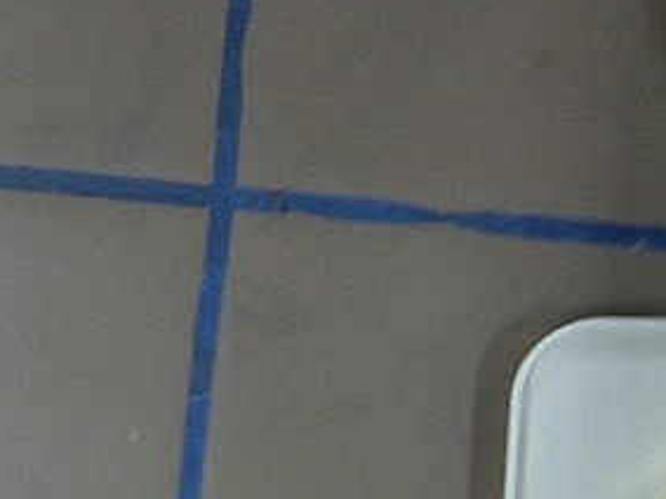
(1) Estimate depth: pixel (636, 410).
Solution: That's 0.478 meters.
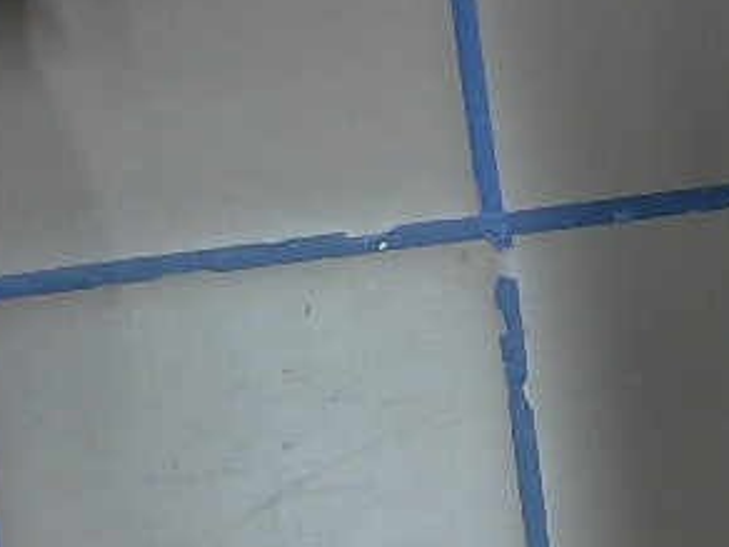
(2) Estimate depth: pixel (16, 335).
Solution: That's 0.520 meters.
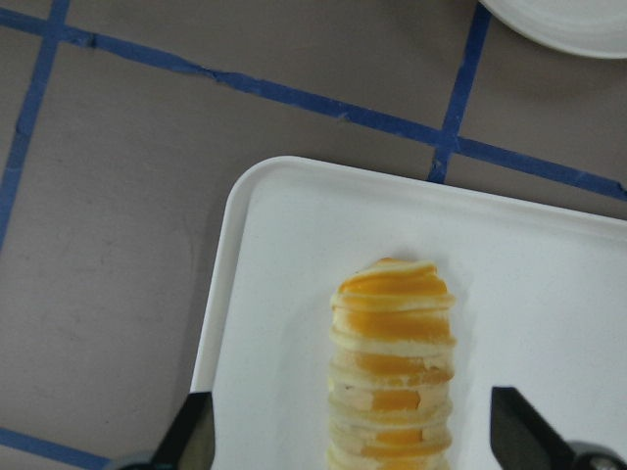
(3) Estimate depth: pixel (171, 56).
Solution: That's 0.261 meters.
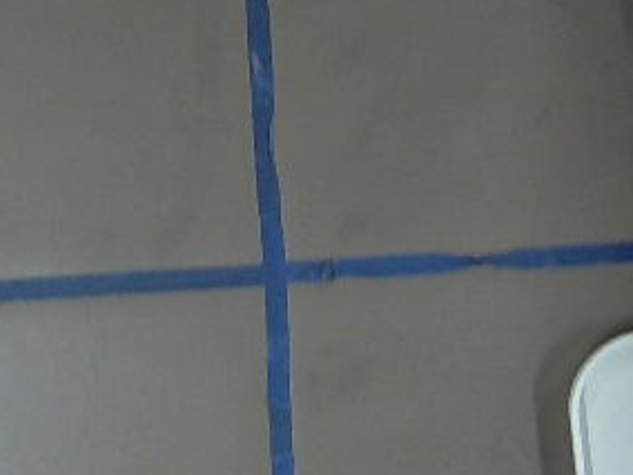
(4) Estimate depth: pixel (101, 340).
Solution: That's 0.476 meters.
